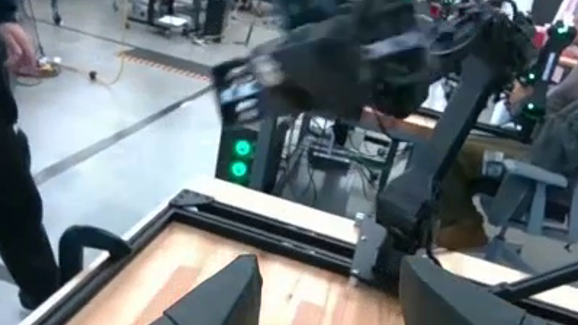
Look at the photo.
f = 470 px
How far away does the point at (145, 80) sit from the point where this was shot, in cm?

Around 454.0 cm.

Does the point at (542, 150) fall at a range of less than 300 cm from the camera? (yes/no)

yes

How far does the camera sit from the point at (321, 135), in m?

It's roughly 3.014 m from the lens.

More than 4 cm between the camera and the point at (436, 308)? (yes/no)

yes

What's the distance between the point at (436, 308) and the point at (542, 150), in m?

Straight line: 1.884 m.

